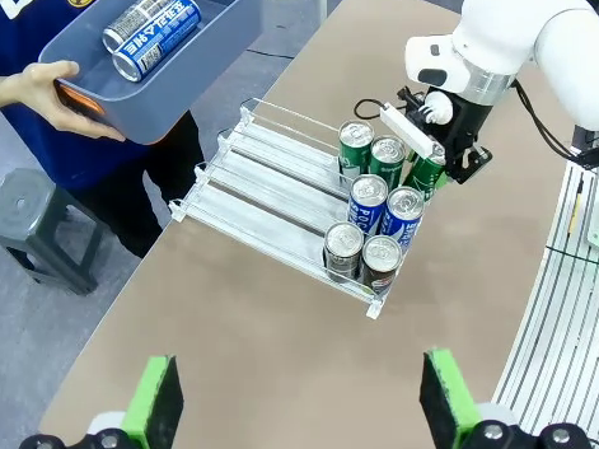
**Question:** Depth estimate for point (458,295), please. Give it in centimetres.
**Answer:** 69

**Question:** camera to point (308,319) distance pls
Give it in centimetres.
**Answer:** 69

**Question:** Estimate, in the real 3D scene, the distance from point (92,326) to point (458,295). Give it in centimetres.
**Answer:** 139

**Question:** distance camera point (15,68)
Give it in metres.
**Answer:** 0.56

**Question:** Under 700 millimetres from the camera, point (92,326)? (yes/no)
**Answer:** no

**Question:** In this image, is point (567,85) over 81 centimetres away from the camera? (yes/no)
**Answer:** no

